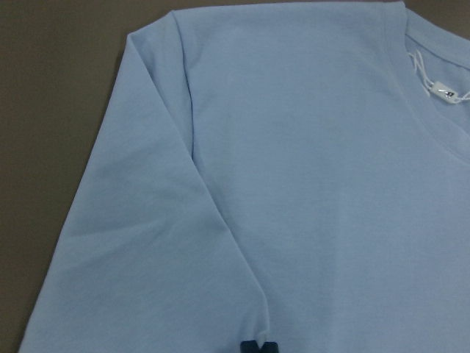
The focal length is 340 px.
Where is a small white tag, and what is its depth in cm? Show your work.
Position in the image: (444, 92)
Endpoints: (432, 85), (455, 98)
Apparent size = √((455 - 432)² + (98 - 85)²) = 26 px
Physical size ≈ 1.9 cm
Depth = focal length · physical size / apparent size = 340 · 1.9 / 26 = 24.8 cm
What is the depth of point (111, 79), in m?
0.200
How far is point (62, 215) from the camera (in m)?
0.180
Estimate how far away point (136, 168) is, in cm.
18.9
